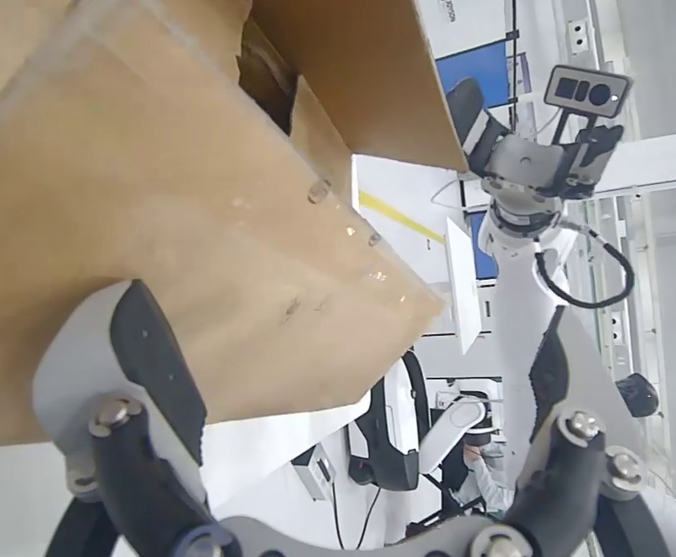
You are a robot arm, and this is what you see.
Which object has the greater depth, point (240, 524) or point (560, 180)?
point (560, 180)
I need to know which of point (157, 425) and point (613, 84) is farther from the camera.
point (613, 84)
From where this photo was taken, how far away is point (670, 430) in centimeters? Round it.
533 centimetres
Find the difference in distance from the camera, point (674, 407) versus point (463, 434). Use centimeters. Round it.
337 centimetres
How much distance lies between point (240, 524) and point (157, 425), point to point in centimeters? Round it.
3 centimetres
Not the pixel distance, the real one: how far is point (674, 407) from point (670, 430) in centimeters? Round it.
35 centimetres
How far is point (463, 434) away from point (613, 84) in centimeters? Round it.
196 centimetres
